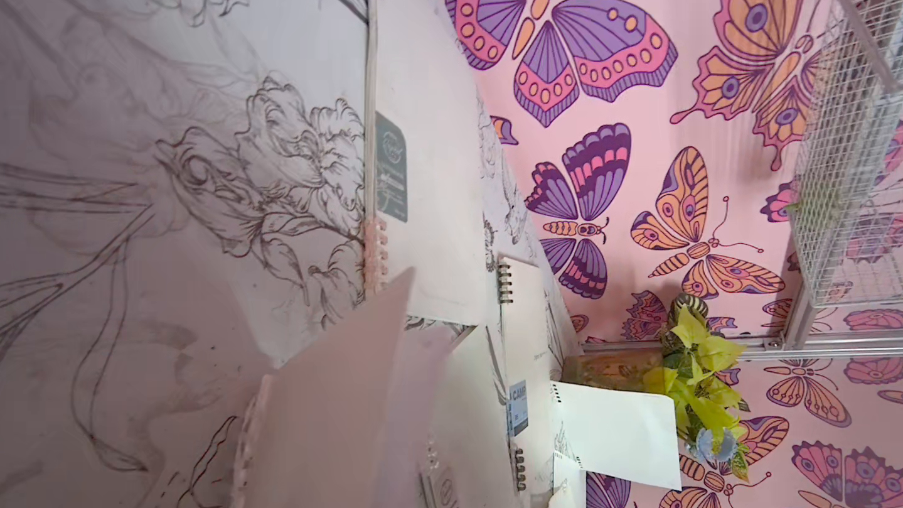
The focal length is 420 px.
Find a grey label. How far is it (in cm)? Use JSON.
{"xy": [390, 139], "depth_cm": 29.9}
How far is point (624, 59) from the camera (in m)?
0.466
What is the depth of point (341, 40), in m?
0.270
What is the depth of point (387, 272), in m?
0.277
